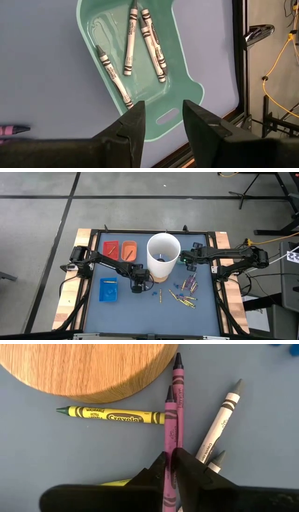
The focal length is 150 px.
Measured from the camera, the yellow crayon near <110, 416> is 0.12 m away.
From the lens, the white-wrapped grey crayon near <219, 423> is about 0.11 m away.
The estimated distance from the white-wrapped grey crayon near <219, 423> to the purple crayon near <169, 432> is 0.04 m.
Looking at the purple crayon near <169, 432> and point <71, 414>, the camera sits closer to the purple crayon near <169, 432>.
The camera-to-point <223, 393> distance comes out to 0.11 m.
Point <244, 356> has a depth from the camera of 0.11 m.
